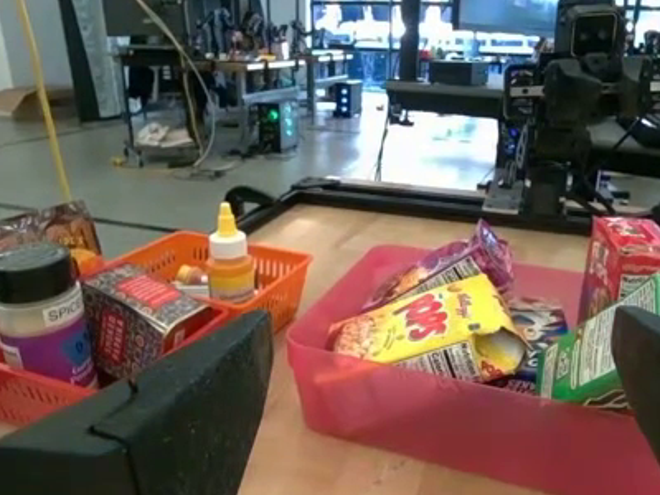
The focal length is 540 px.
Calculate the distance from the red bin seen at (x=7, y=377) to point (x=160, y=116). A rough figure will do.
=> 16 feet.
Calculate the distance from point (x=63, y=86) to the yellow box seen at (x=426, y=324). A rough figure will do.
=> 18 feet.
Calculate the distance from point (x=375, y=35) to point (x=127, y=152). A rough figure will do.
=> 8 feet.
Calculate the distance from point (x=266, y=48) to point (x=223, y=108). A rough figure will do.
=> 2 feet.
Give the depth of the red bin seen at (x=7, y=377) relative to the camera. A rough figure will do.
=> 1 foot.
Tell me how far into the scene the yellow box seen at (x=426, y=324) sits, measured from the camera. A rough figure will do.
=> 1 foot.
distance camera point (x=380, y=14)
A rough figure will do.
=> 16 feet.
